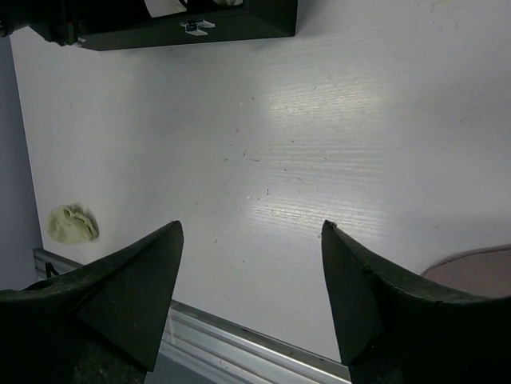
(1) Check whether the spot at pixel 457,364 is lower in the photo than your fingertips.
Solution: yes
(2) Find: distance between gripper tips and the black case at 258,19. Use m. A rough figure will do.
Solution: 0.19m
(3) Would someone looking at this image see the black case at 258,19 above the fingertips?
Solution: yes
